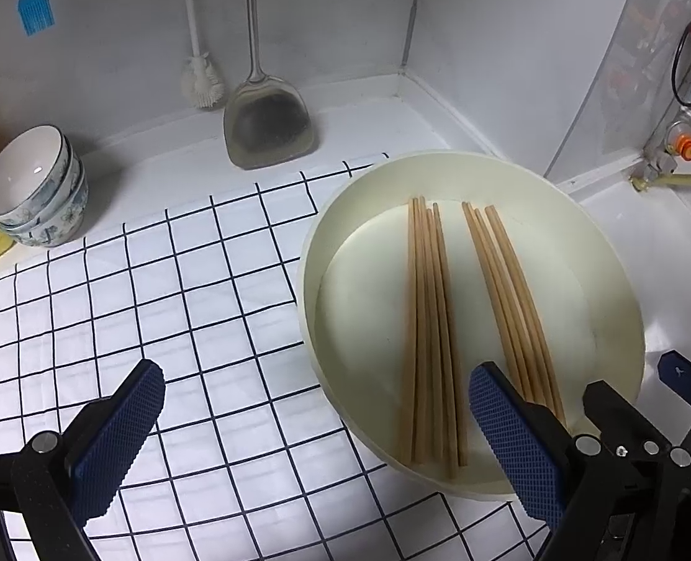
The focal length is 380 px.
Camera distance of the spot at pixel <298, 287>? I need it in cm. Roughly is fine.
about 24 centimeters
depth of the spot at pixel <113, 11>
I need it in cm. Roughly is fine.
about 25 centimeters
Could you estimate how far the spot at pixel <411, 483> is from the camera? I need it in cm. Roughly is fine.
about 26 centimeters
